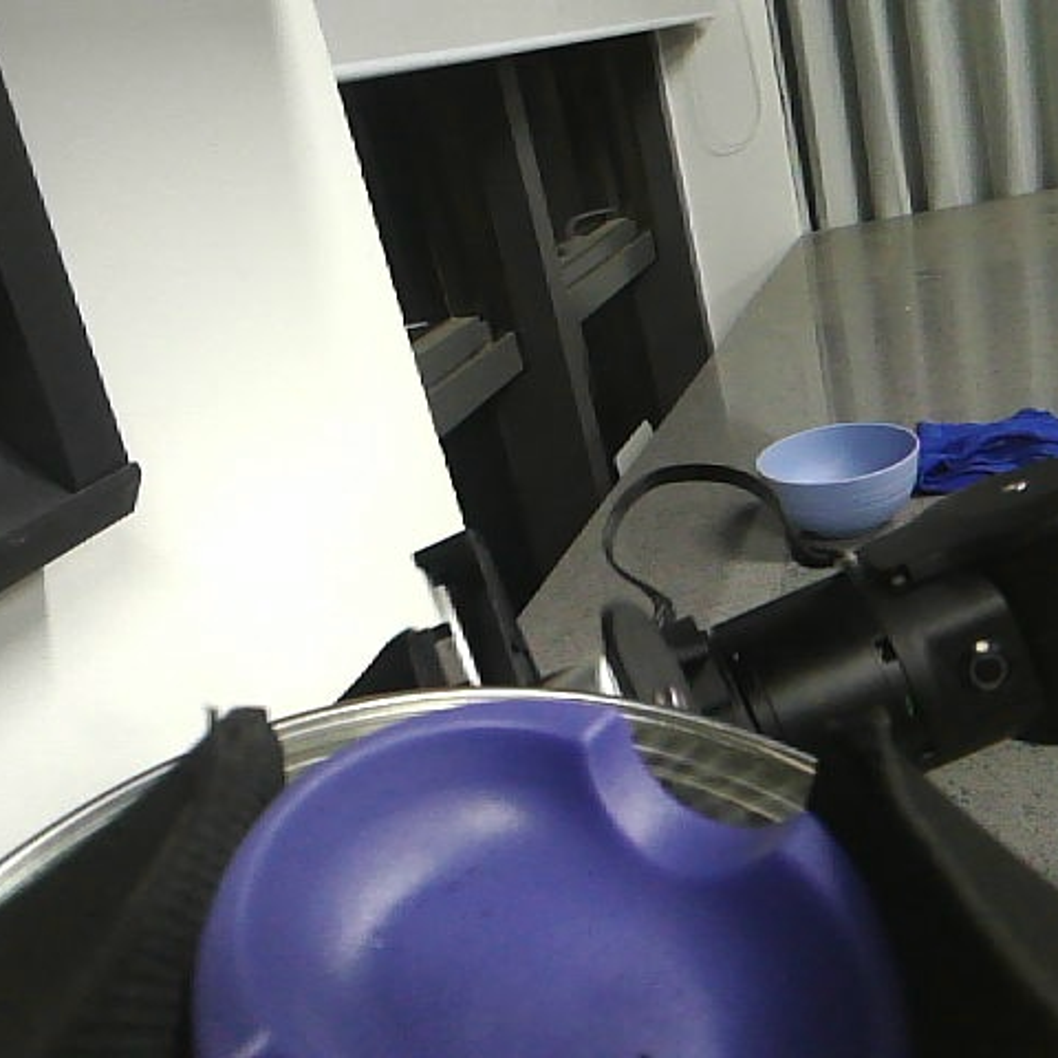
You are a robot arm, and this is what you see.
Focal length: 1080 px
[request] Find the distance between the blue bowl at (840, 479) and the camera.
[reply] Along the camera's viewing axis, the blue bowl at (840, 479) is 1023 mm out.
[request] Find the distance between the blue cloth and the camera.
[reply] Along the camera's viewing axis, the blue cloth is 1038 mm out.
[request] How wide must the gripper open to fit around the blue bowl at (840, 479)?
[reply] The blue bowl at (840, 479) is approximately 124 mm in width.
